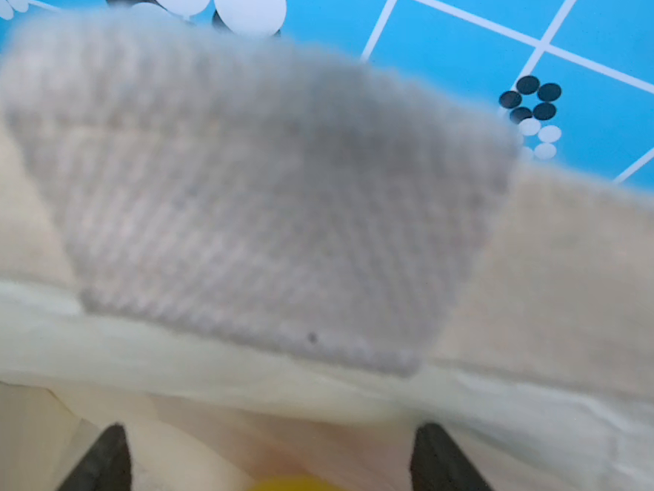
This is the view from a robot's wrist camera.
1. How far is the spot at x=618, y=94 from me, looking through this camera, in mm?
The camera is 360 millimeters from the spot at x=618, y=94.
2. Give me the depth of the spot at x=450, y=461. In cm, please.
Maybe 9.1 centimeters.
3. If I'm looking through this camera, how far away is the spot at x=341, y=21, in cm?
That's 34.6 centimeters.
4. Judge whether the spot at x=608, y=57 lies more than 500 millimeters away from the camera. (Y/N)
N.
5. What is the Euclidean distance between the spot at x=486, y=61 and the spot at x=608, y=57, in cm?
Around 7.2 centimeters.
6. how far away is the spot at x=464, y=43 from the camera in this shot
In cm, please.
Approximately 34.7 centimeters.
